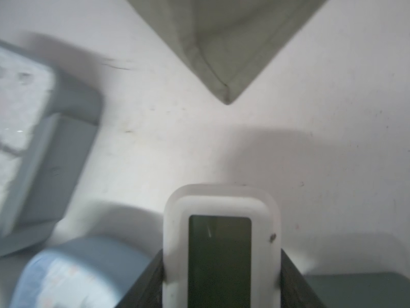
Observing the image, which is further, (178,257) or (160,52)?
(160,52)

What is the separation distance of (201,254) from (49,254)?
119 millimetres

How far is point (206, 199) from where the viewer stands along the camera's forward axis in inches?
2.85

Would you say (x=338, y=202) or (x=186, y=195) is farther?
(x=338, y=202)

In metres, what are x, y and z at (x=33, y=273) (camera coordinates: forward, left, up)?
(0.117, 0.120, -0.077)

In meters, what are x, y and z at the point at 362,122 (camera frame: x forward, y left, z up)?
(0.144, -0.130, 0.024)

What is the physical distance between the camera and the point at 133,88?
164mm

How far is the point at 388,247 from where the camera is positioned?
128 mm

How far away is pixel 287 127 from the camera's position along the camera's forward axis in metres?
0.148

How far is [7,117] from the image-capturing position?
12.9 cm

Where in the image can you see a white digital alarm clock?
[219,202]

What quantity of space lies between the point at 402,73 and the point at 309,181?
4.63 inches

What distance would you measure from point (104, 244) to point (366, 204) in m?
0.210

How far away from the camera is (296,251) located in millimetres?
134

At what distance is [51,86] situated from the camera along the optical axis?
0.129 meters

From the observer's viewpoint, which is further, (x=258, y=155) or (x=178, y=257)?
(x=258, y=155)

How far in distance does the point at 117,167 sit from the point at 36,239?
8.1 centimetres

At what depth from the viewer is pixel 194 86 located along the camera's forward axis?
0.520 ft
